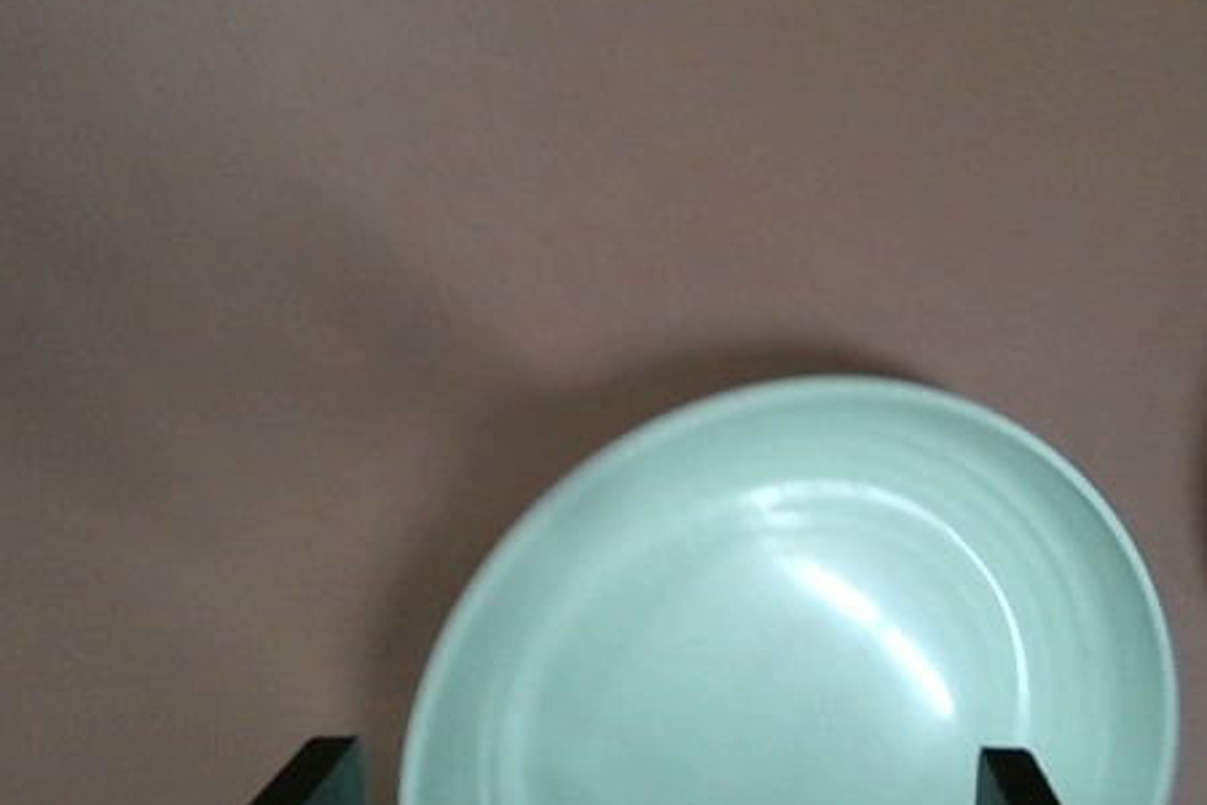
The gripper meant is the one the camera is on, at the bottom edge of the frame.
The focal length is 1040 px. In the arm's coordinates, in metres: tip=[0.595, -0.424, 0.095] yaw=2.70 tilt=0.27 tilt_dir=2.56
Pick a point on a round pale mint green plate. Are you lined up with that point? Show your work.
Round pale mint green plate: pixel (733, 666)
Going straight down, the gripper lands at: (594, 615)
Error right in the picture ≈ 0.035 m
Error up in the picture ≈ -0.018 m
Picture right, in the arm's axes = (cos(yaw), sin(yaw)) = (cos(2.70), sin(2.70)) = (-0.904, 0.427)
Picture up, in the arm's axes = (-sin(yaw), cos(yaw)) = (-0.427, -0.904)
Move = error right · picture right + error up · picture up = 0.035 · (-0.904, 0.427) + (-0.018) · (-0.427, -0.904) = (-0.024, 0.031) m
Target = tip + move = (0.595, -0.424) + (-0.024, 0.031) = (0.571, -0.393) m
Distance to move = √((-0.024)² + 0.031²) = 0.039 m
Lined up (within 0.02 m)? 0.039 ≥ 0.02, so no
